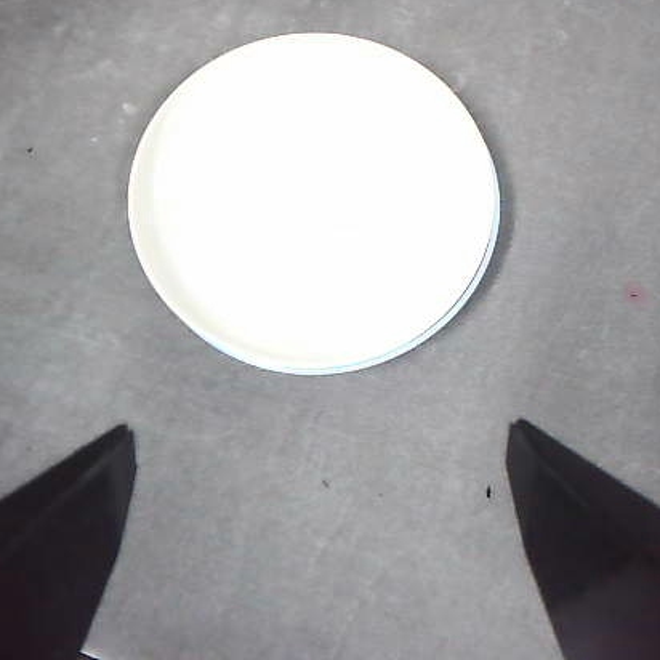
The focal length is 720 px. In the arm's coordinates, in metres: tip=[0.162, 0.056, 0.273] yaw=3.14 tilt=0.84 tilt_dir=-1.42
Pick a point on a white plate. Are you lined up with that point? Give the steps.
White plate: at (316, 191)
Going straight down, the gripper lands at: (401, 566)
Gap right in the picture ~ -0.041 m
Gap up in the picture ~ 0.206 m
Picture right, in the arm's axes = (cos(yaw), sin(yaw)) = (cos(3.14), sin(3.14)) = (-1.000, 0.002)
Picture up, in the arm's axes = (-sin(yaw), cos(yaw)) = (-0.002, -1.000)
Move = gap right * picture right + gap up * picture up = -0.041 * (-1.000, 0.002) + 0.206 * (-0.002, -1.000) = (0.041, -0.206) m
Target = tip + move = (0.162, 0.056) + (0.041, -0.206) = (0.203, -0.150) m
Length of the move = sqrt(0.041**2 + (-0.206)**2) = 0.210 m
Lined up (within 0.02 m)? 0.210 >= 0.02, so no
